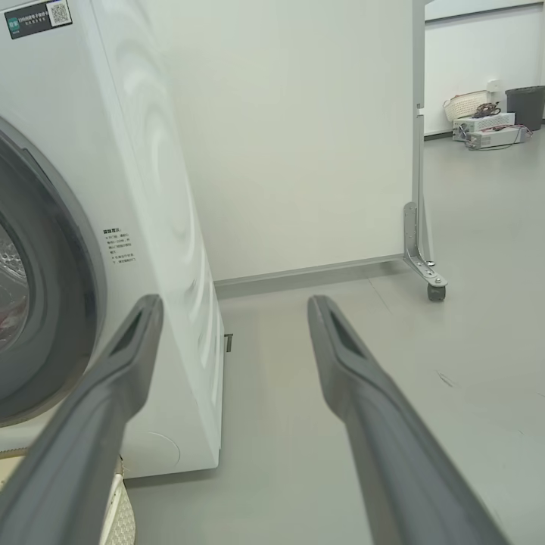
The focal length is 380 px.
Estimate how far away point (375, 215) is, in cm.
103.9
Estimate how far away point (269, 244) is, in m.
1.084
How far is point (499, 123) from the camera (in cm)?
229.9
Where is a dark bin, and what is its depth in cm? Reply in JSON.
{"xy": [527, 105], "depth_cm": 226.5}
